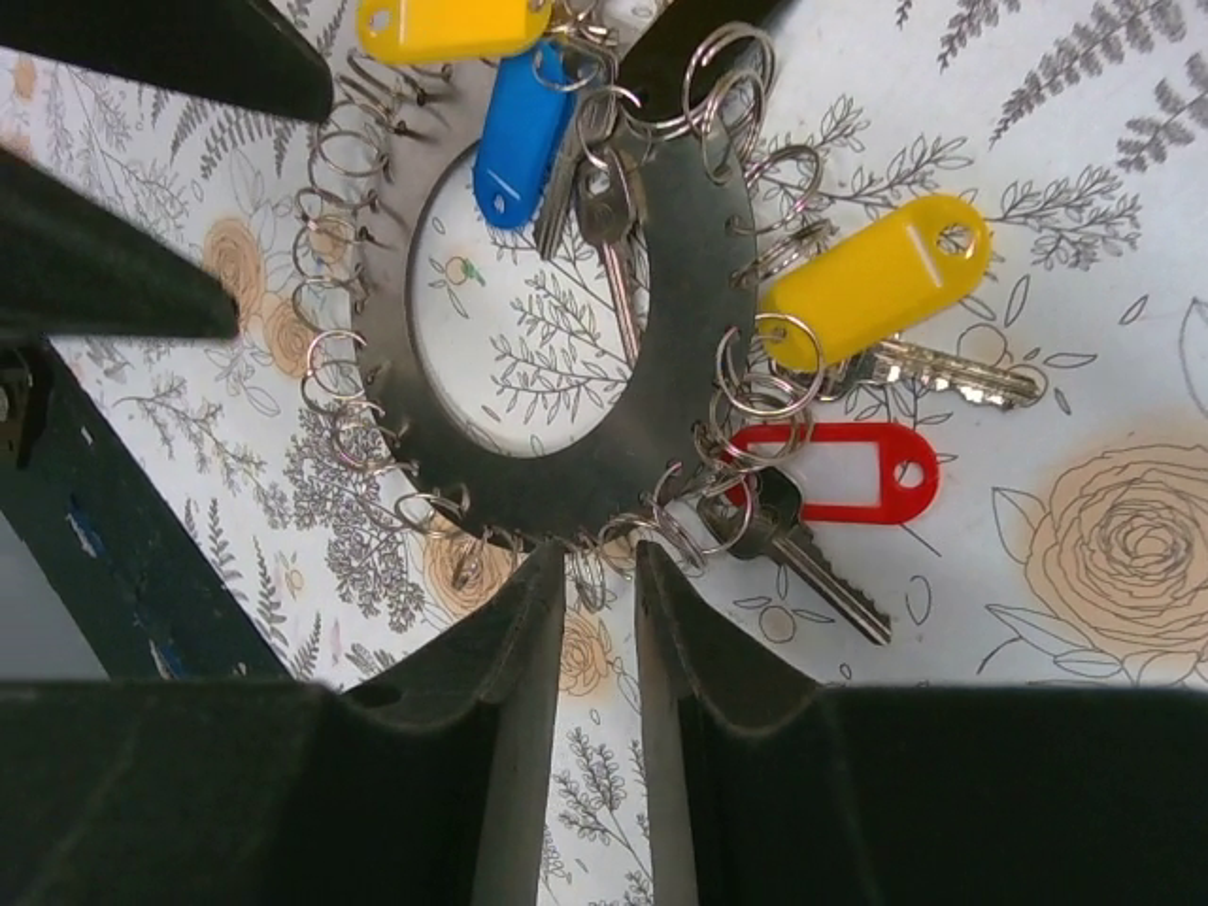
**Planning a pinch grasp on the yellow tag at (920, 259): how wide is it? Roughly is fine. Don't use digits.**
two centimetres

**how far between the yellow tag at (920, 259) and the silver key at (606, 212)
Roughly is fine. Don't use digits.**
seven centimetres

